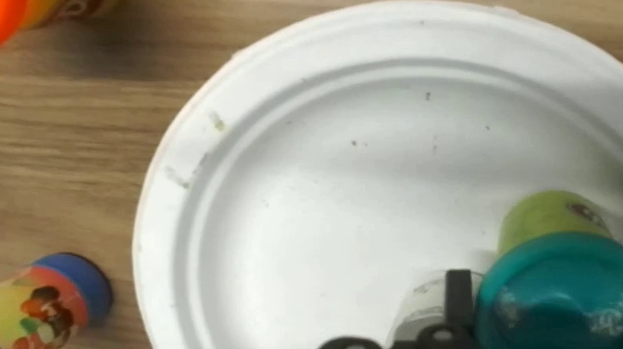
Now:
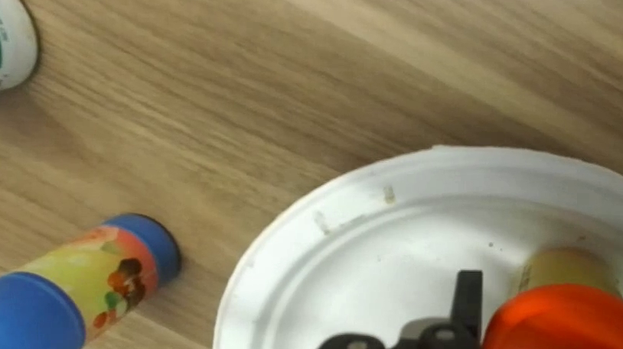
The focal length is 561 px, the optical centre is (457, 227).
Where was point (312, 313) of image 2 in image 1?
[234, 283]
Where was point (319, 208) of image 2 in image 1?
[166, 164]
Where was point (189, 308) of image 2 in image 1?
[139, 330]
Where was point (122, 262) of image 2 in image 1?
[35, 290]
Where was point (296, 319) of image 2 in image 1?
[222, 296]
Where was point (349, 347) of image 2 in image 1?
on the gripper
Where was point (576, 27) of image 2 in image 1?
out of view
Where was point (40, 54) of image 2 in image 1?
out of view
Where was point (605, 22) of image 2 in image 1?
out of view
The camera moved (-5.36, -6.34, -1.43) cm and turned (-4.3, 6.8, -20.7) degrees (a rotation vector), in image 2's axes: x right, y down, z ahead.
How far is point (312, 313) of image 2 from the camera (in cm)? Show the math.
Match in image 1: (234, 283)
Lens distortion: small
With the camera's turn undone = (234, 283) rotated by (4.3, -6.8, 20.7) degrees = (156, 144)
Shift in y = 144 − 313 = -169 px
Pixels from centre = 144 − 227 = -83 px
Depth = (focal length × move down − pixels from centre × move ahead) / shift = (561 × (-6.34) − (-83) × (-1.43)) / (-169) = (-3556.74 − 118.69) / (-169) = -3675.43 / (-169) = 21.7 cm
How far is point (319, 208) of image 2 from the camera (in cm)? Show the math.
Match in image 1: (166, 164)
Lens distortion: small
With the camera's turn undone = (166, 164) rotated by (4.3, -6.8, 20.7) degrees = (124, -5)
Shift in y = -5 − 208 = -213 px
Pixels from centre = -5 − 227 = -232 px
Depth = (focal length × move down − pixels from centre × move ahead) / shift = (561 × (-6.34) − (-232) × (-1.43)) / (-213) = (-3556.74 − 331.76) / (-213) = -3888.5 / (-213) = 18.3 cm
